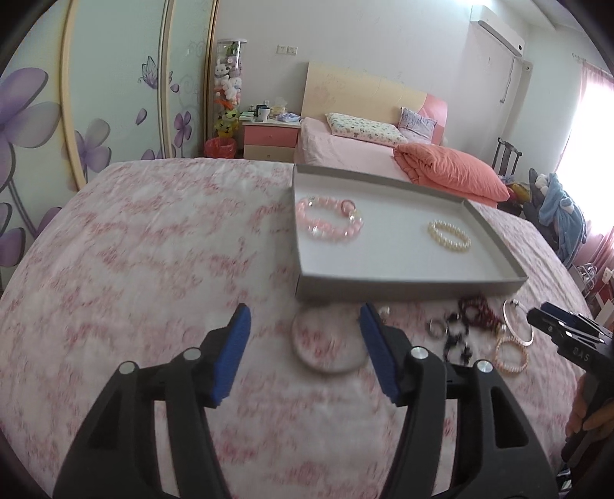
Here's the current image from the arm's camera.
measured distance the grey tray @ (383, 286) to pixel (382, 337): 10.3 cm.
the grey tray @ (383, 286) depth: 18.3 cm.
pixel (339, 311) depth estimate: 19.3 cm.
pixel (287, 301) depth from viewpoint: 19.2 cm.
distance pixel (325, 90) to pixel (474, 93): 176.3 cm.
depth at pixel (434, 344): 17.7 cm.
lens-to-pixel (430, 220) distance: 33.1 cm.
